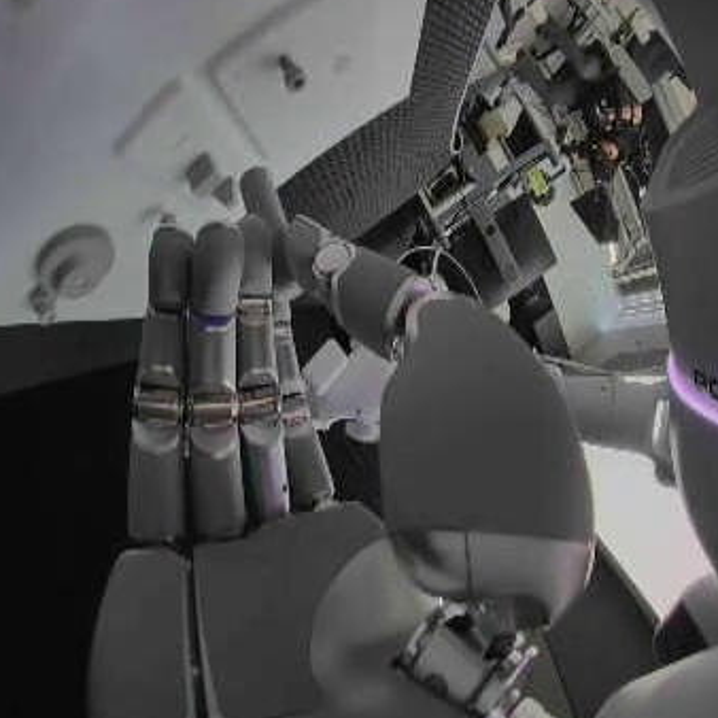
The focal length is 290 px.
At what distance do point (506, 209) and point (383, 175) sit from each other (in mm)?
987

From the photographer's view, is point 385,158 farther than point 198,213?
Yes

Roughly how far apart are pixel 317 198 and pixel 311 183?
4.7 centimetres

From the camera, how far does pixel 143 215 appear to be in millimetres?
166

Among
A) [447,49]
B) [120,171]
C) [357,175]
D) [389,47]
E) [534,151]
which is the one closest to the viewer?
[120,171]

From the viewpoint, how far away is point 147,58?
0.08 meters

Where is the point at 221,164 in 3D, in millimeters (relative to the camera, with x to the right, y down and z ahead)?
(-103, -118, 179)

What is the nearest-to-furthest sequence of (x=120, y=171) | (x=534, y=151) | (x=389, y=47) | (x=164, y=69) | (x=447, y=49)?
(x=164, y=69), (x=120, y=171), (x=389, y=47), (x=447, y=49), (x=534, y=151)

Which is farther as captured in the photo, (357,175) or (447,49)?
(357,175)

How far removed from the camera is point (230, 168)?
190 mm

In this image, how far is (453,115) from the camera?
0.36 meters

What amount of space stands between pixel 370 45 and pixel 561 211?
3.17 m

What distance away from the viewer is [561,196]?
2.30 meters

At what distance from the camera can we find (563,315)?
2665 mm

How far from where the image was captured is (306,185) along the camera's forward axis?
1.004ft

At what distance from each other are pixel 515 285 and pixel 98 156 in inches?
51.56

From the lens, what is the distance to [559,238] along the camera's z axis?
2.46 m

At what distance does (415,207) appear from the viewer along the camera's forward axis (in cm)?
113.7

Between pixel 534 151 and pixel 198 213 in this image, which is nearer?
pixel 198 213

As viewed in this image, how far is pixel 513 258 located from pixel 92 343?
1.30m

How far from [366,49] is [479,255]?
1.13 m

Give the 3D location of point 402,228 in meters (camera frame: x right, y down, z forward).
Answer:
(0.207, -0.482, 1.260)

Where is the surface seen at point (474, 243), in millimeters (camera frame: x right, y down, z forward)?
(501, -391, 1131)
